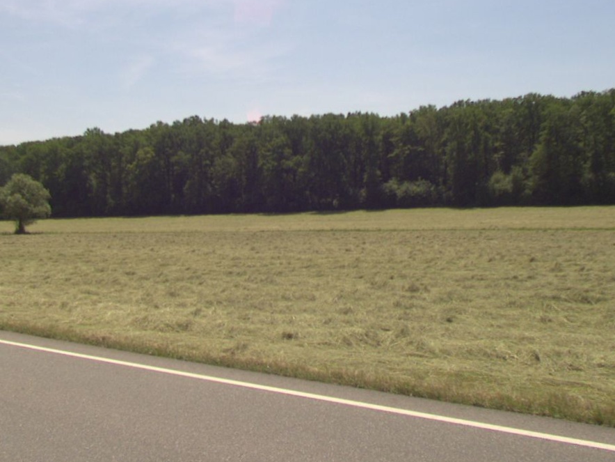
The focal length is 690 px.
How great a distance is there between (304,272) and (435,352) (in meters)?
22.6

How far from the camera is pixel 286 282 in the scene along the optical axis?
30756 millimetres

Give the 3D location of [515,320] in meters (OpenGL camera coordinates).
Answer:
(5.17, -2.20, -17.97)

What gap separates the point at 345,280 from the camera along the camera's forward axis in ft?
102

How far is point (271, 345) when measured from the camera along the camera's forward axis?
48.9 feet

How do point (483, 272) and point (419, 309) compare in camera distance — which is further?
point (483, 272)

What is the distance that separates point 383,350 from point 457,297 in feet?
26.3

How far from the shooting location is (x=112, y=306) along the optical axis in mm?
22305

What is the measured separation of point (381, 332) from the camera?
15.2 metres

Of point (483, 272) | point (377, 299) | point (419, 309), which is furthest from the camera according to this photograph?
point (483, 272)

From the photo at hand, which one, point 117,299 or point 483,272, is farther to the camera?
point 483,272

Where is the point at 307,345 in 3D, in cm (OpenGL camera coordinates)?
(-2, -237, -1489)

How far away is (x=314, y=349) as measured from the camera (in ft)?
47.9

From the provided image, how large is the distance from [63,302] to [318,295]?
9406 millimetres

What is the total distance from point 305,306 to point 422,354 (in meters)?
8.49

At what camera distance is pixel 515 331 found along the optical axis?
16.4 m

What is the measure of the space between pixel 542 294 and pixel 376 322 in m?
7.27

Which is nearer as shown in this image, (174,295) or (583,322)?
(583,322)

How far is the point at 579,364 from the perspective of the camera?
12.0 meters

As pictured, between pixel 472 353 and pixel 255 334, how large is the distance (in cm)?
530

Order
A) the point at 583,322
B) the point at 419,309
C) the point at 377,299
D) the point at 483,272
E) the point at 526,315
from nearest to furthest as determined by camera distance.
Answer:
the point at 583,322, the point at 526,315, the point at 419,309, the point at 377,299, the point at 483,272

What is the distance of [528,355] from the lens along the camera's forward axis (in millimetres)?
12842

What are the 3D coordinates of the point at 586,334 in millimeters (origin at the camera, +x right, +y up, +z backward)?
(5973, -2158, -15614)
